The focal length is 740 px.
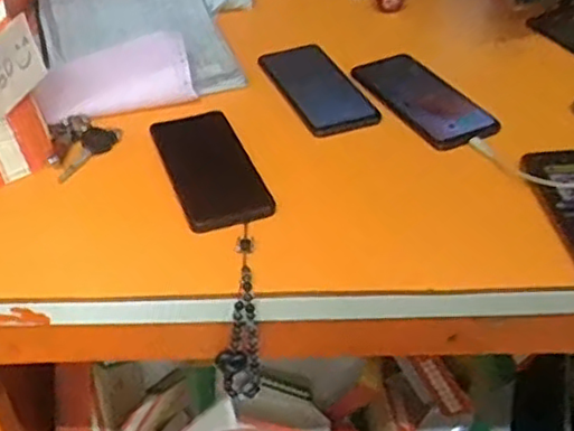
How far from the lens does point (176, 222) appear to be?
620mm

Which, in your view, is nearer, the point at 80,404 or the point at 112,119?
the point at 112,119

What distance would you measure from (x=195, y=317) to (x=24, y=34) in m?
0.289

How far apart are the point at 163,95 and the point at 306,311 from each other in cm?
29.9

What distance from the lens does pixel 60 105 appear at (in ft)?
2.450

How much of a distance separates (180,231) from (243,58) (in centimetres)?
54.8

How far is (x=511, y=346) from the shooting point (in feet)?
2.039

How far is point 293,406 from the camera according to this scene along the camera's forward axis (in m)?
1.033

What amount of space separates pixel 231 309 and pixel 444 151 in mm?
268

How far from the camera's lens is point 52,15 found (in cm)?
88.9

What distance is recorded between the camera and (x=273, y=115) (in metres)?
0.747

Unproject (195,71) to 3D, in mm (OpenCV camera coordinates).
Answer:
(-99, -155, 788)

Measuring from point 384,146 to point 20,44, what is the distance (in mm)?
343

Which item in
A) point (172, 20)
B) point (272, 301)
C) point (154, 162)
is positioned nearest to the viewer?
point (272, 301)

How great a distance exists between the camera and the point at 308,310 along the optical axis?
0.584 metres

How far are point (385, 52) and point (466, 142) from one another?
0.286 metres

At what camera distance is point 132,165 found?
26.72 inches

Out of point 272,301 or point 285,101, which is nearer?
point 272,301

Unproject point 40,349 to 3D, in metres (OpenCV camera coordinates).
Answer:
(-0.206, 0.112, 0.603)

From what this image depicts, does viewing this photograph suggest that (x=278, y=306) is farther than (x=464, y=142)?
No

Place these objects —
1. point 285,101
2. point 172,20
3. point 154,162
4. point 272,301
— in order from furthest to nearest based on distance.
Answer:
point 172,20, point 285,101, point 154,162, point 272,301

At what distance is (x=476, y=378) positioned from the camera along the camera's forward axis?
3.378 ft

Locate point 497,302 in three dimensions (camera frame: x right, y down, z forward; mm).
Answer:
(162, 68, 584)
